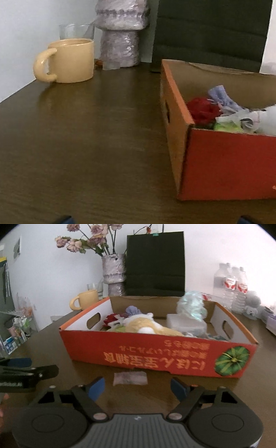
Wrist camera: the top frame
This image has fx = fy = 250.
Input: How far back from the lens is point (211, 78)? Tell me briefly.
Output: That's 0.385 metres.
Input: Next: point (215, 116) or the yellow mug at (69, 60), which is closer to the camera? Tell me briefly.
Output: It's point (215, 116).
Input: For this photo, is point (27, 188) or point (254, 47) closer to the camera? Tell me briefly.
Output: Pretty sure it's point (27, 188).
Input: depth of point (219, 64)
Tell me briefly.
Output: The camera is 0.561 metres from point (219, 64).
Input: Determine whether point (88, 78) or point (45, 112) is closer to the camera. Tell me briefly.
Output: Point (45, 112), it seems.
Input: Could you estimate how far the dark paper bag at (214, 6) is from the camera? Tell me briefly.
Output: Roughly 0.518 metres.
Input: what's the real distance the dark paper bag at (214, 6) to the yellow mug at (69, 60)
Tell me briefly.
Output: About 0.334 metres.
